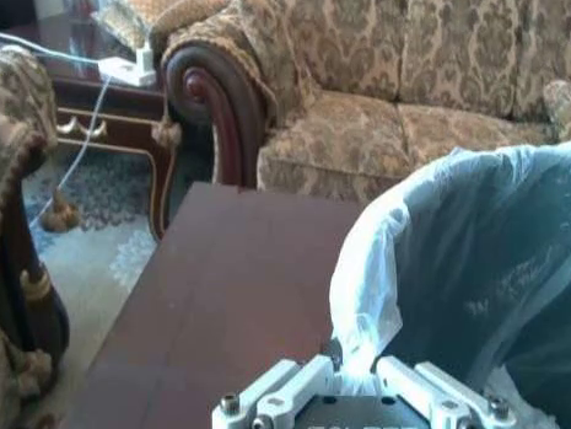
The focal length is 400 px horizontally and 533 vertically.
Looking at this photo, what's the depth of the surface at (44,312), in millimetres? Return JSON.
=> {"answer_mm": 1153}
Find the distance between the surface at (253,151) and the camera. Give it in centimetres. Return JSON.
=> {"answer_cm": 141.6}
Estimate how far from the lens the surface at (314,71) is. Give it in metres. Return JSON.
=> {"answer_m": 1.825}
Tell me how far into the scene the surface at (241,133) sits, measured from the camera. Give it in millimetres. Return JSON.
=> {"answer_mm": 1393}
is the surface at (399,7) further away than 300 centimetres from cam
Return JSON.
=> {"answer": false}
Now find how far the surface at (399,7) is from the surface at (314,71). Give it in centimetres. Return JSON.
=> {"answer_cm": 44.1}
